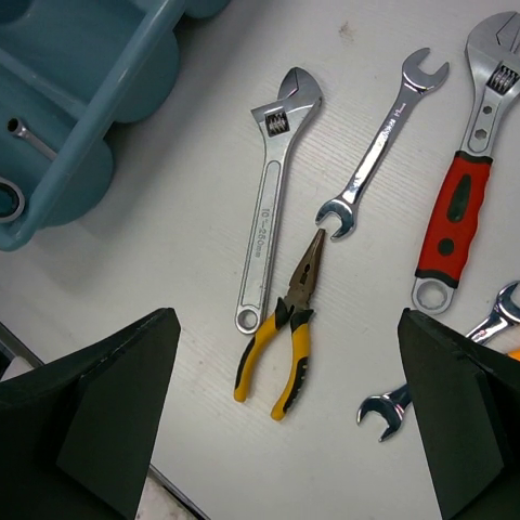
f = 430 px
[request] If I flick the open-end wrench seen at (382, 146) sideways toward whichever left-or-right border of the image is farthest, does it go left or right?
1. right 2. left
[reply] 2
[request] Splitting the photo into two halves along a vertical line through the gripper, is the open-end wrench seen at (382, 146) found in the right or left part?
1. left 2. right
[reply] 2
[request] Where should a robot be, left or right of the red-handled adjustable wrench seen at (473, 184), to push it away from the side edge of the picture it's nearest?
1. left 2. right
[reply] 2
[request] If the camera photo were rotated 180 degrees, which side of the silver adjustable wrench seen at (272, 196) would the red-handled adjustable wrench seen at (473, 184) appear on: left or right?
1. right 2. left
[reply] 2
